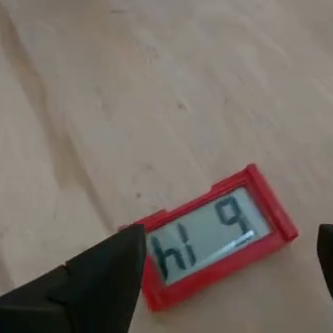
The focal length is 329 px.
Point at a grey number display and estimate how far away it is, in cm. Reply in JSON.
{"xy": [213, 240], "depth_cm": 12.7}
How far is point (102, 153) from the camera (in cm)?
15.6
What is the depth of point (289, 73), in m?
0.17
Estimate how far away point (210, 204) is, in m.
0.13
